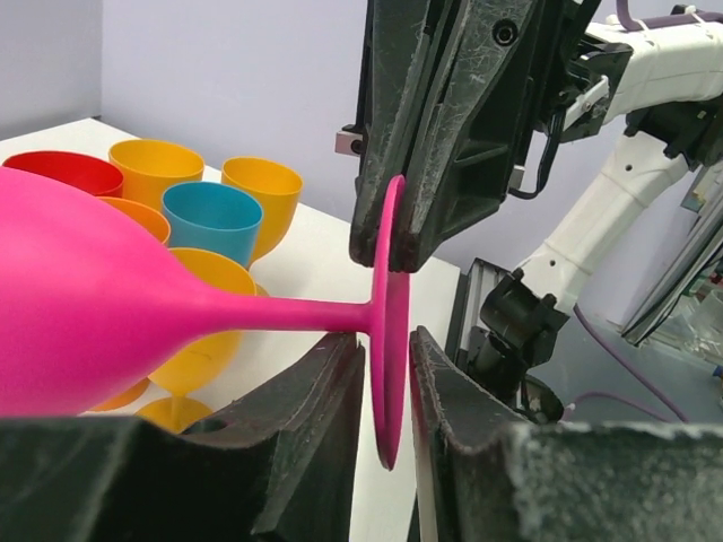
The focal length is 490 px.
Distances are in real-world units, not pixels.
Please give distance of the point at <347, 468> from the point at <149, 191>. Round it. Spell it out. -> Sixteen inches.
Can you tell how far the point at <155, 143> is from the camera? Round it. Spell it out. -> Twenty inches.
Which is closer: the point at <583, 218>, the point at <347, 468>? -> The point at <347, 468>.
